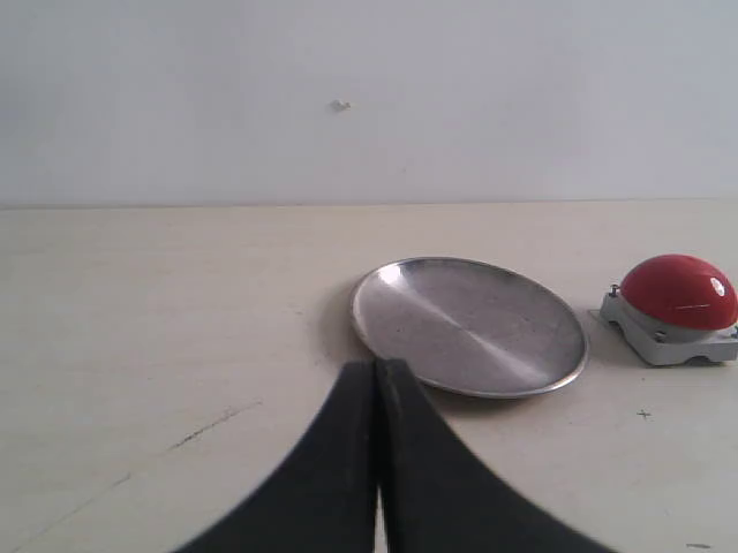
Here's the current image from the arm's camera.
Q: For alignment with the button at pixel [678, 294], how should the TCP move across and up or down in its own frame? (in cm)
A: Right 24.9 cm, then down 12.3 cm.
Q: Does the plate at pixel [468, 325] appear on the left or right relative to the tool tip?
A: Right.
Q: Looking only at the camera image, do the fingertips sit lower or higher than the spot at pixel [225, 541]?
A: Higher.
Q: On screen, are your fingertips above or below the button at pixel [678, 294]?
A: Below.
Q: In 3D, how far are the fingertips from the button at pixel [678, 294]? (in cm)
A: Around 42.3 cm.
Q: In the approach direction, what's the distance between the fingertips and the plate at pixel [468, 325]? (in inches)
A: Around 13.2 in.
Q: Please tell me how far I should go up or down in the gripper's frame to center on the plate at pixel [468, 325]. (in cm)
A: Down 16.1 cm.
